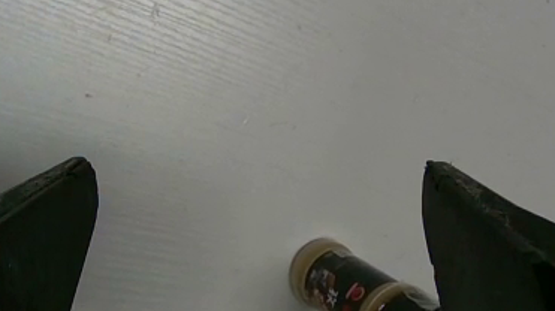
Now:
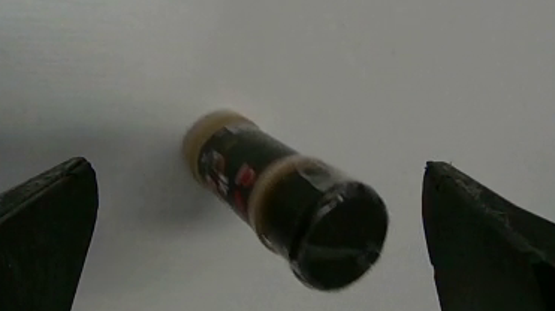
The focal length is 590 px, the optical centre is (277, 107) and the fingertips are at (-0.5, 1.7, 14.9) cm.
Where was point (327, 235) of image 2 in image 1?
out of view
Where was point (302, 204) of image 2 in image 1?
out of view
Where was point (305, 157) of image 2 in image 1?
[407, 284]
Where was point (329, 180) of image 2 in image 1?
[431, 303]
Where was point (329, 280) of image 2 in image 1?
out of view
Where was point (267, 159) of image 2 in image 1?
[375, 280]
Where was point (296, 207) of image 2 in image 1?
out of view
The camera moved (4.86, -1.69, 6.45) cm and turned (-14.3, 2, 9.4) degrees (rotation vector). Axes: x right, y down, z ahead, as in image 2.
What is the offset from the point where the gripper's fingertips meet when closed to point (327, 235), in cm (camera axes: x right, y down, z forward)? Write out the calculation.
Same point in image 1: out of view, so can't triangulate
Depth by eye ≈ 19.8 cm
Right of the camera = (x − centre x) × depth / focal length = (327 − 277) × 19.8 / 590 = 1.7 cm
Down from the camera = (y − centre y) × depth / focal length = (235 − 107) × 19.8 / 590 = 4.3 cm
From the fingertips = (right, down, depth) − fingertips = (1.7, 4.3, 19.8) − (-0.5, 1.7, 14.9) = (2.2, 2.6, 4.9) cm
Is that point where the fingertips would close? no
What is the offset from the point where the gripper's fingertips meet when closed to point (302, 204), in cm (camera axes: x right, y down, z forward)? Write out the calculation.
Same point in image 1: out of view, so can't triangulate
Depth by eye ≈ 20.1 cm
Right of the camera = (x − centre x) × depth / focal length = (302 − 277) × 20.1 / 590 = 0.9 cm
Down from the camera = (y − centre y) × depth / focal length = (204 − 107) × 20.1 / 590 = 3.3 cm
From the fingertips = (right, down, depth) − fingertips = (0.9, 3.3, 20.1) − (-0.5, 1.7, 14.9) = (1.4, 1.6, 5.2) cm
Is that point where the fingertips would close? no
